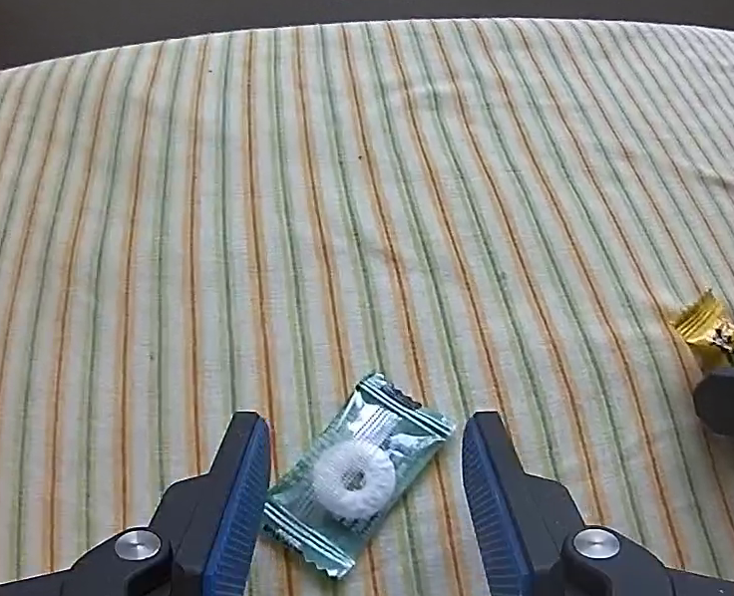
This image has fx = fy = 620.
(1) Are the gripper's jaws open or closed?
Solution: They are open.
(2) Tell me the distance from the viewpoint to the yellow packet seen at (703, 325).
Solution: 15.0 centimeters
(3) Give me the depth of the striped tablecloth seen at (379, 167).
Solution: 18.9 centimeters
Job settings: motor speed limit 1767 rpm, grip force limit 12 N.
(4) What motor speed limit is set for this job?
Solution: 1767 rpm
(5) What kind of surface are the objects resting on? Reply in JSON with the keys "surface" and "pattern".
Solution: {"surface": "cloth", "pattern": "stripes"}
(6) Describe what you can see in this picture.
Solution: A wrapped white ring-shaped mint in a clear, greenish packet lies between two dark gripper fingers with blue inner pads. It rests on a pale cloth with orange and green stripes. Part of a shiny yellow wrapper shows at the right edge.
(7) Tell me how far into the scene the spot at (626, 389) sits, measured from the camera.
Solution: 15.0 centimeters
